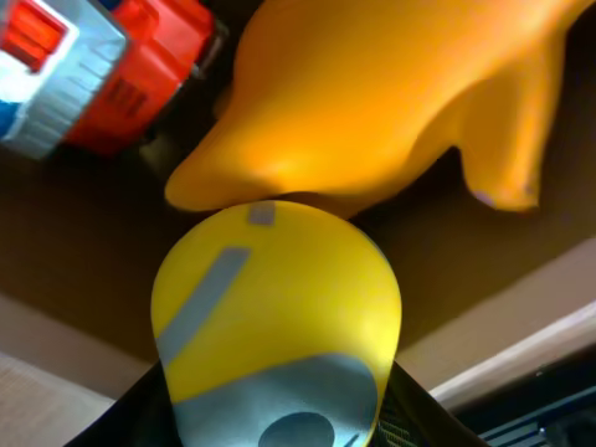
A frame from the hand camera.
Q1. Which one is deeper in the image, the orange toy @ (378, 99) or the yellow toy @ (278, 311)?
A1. orange toy

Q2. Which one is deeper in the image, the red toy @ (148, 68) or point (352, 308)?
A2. red toy @ (148, 68)

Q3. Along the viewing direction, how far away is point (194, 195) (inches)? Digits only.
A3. 4.2

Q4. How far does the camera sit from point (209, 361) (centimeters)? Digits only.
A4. 6.6

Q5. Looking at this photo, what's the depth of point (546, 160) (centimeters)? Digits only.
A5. 10.6

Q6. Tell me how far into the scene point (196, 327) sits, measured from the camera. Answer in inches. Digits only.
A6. 2.6

